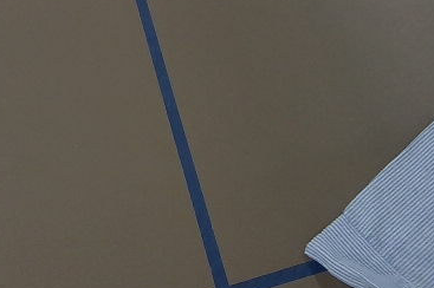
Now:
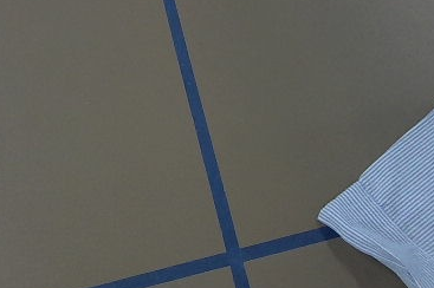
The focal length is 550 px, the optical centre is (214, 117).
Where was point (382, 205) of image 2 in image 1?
[367, 238]
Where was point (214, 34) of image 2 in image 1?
[198, 74]
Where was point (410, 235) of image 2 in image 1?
[396, 266]
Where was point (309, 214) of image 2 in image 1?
[296, 248]
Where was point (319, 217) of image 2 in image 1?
[306, 252]
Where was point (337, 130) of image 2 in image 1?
[321, 164]
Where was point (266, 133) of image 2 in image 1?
[252, 170]
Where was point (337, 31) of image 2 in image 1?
[317, 66]
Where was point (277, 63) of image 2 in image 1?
[260, 100]
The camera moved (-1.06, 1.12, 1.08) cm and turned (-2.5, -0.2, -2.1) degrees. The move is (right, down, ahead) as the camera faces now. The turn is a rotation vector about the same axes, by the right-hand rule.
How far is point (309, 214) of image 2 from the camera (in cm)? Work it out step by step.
Same point in image 1: (296, 248)
Lens distortion: small
With the camera's turn undone = (296, 248) rotated by (2.5, 0.2, 2.1) degrees = (293, 226)
Disparity in x = 293 - 309 = -16 px
Pixels from centre = 293 - 214 = 79 px
Depth = (focal length · move right - pixels from centre · move ahead) / disparity = (550 · (-1.06) - 79 · 1.08) / (-16) = (-583 - 85.32) / (-16) = -668.32 / (-16) = 41.8 cm
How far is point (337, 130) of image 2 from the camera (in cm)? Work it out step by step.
Same point in image 1: (321, 164)
Lens distortion: small
With the camera's turn undone = (321, 164) rotated by (2.5, 0.2, 2.1) degrees = (321, 144)
Disparity in x = 321 - 337 = -16 px
Pixels from centre = 321 - 214 = 107 px
Depth = (focal length · move right - pixels from centre · move ahead) / disparity = (550 · (-1.06) - 107 · 1.08) / (-16) = (-583 - 115.56) / (-16) = -698.56 / (-16) = 43.7 cm
